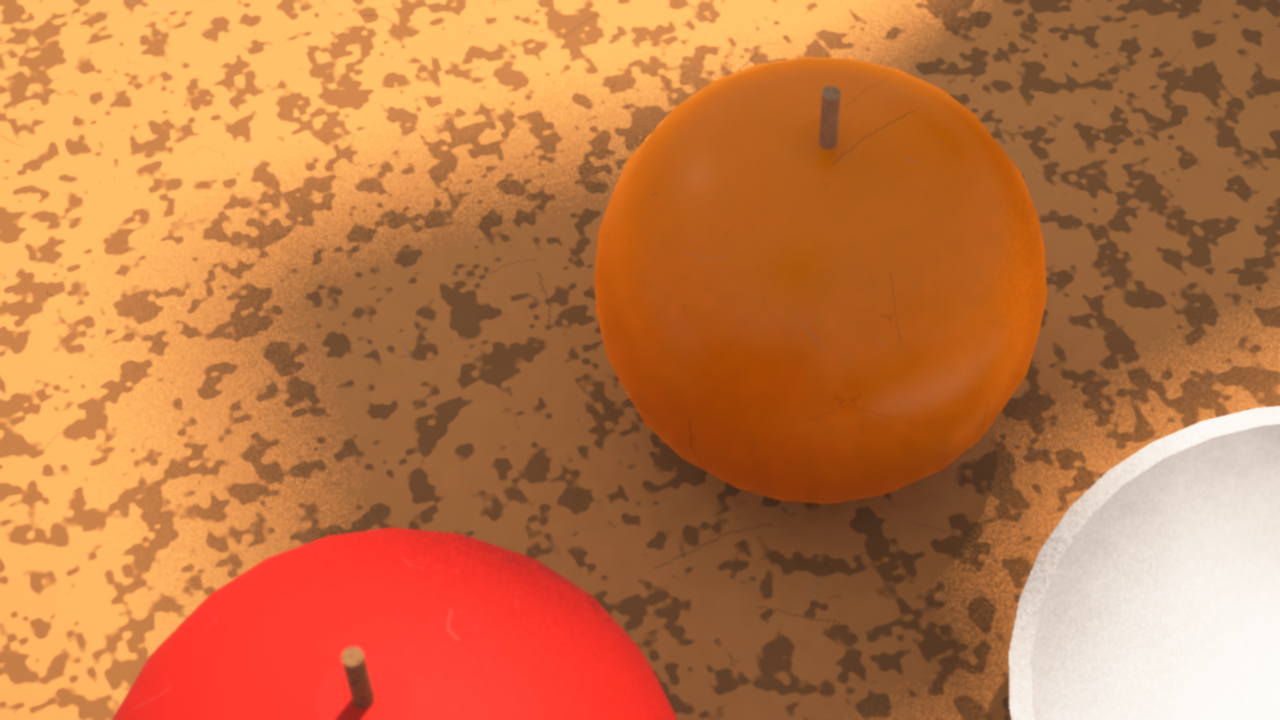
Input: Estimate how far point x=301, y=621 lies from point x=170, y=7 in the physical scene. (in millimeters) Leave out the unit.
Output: 188
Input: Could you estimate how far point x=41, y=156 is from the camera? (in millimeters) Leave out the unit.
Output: 396
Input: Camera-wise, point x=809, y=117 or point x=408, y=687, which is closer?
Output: point x=408, y=687
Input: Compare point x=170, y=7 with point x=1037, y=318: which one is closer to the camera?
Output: point x=1037, y=318
